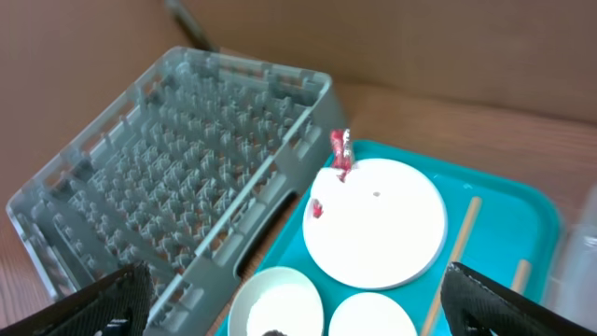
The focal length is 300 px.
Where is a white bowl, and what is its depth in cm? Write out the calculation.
Location: (291, 288)
Edge pixels: (233, 301), (320, 301)
Apparent span = 320 - 233 = 87 px
Actual span ~ 10.8 cm
Depth = focal length * actual span / apparent span = 300 * 10.8 / 87 = 37.2 cm
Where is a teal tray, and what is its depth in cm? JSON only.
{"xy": [517, 230], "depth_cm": 35.5}
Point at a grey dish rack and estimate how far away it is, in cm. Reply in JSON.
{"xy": [160, 191], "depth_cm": 58.9}
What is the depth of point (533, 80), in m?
0.397
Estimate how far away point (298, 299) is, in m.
0.387
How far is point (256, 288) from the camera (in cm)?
39.5
